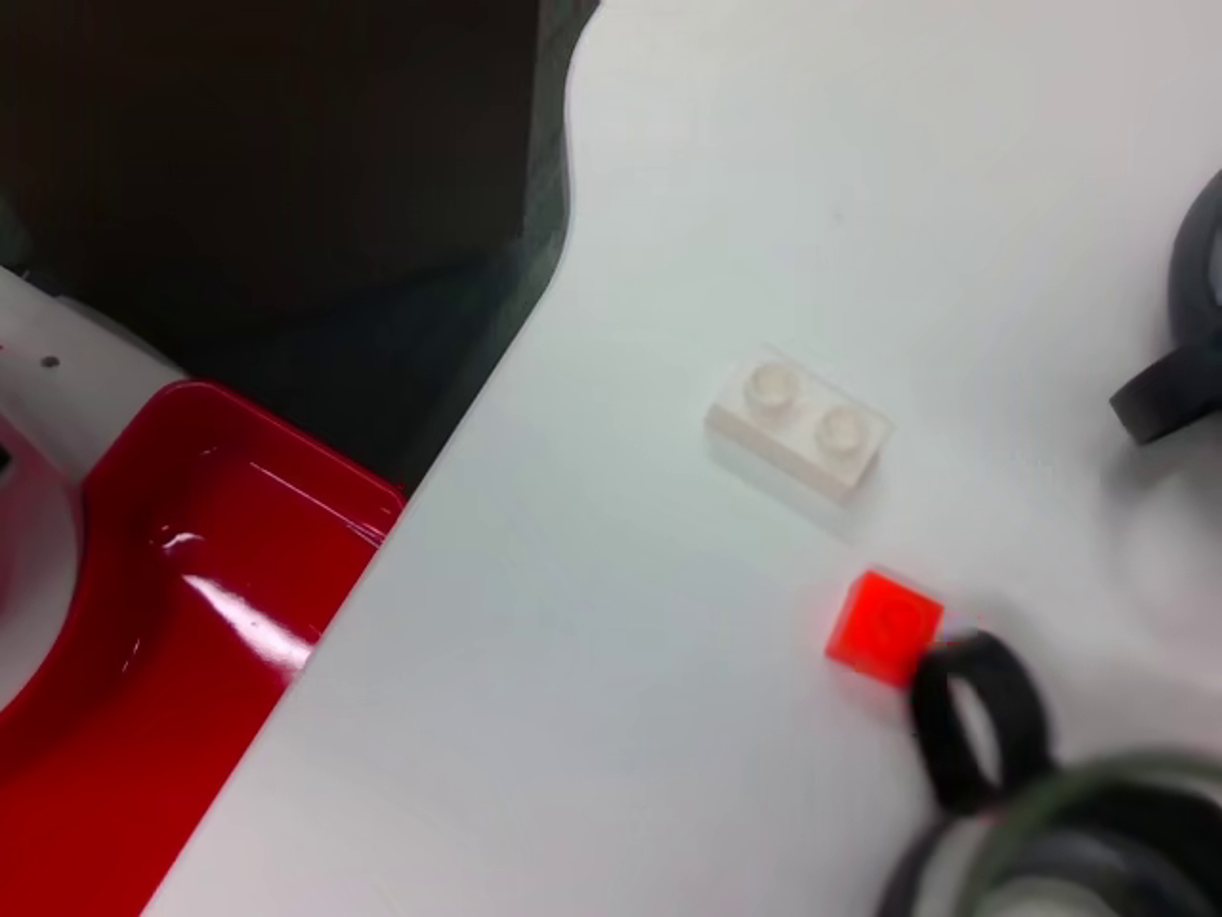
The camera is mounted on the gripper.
A grasp on the small red block requires a jaw opening of about 16 mm.
